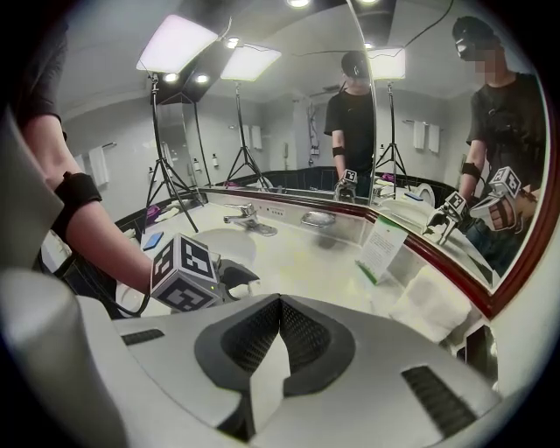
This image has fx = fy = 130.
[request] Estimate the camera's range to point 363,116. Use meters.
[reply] around 0.632 meters
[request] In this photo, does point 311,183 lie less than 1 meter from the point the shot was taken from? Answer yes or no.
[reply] no
